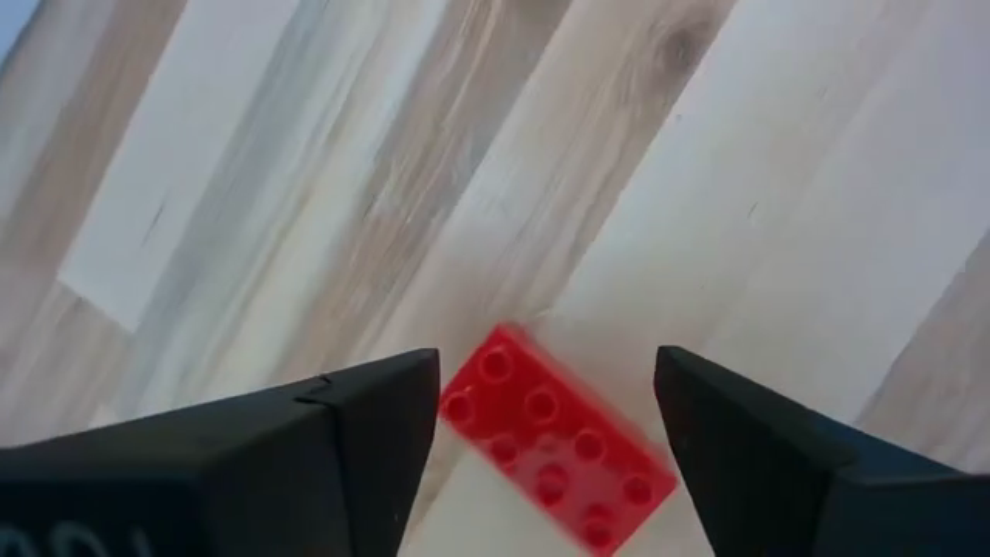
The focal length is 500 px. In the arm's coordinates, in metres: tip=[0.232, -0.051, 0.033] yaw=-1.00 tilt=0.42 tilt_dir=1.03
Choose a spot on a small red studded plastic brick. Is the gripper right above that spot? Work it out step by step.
Small red studded plastic brick: pixel (557, 458)
Spot straight below the gripper: (562, 349)
Gap right in the picture ≈ 0.000 m
Gap up in the picture ≈ -0.027 m
Picture right, in the arm's axes = (cos(yaw), sin(yaw)) = (cos(-1.00), sin(-1.00)) = (0.540, -0.841)
Picture up, in the arm's axes = (-sin(yaw), cos(yaw)) = (0.841, 0.540)
Move = gap right · picture right + gap up · picture up = 0.000 · (0.540, -0.841) + (-0.027) · (0.841, 0.540) = (-0.023, -0.015) m
New position = tip + move = (0.232, -0.051) + (-0.023, -0.015) = (0.209, -0.066) m
Distance to move = √((-0.023)² + (-0.015)²) = 0.027 m
Lined up (within 0.02 m)? 0.027 ≥ 0.02, so no
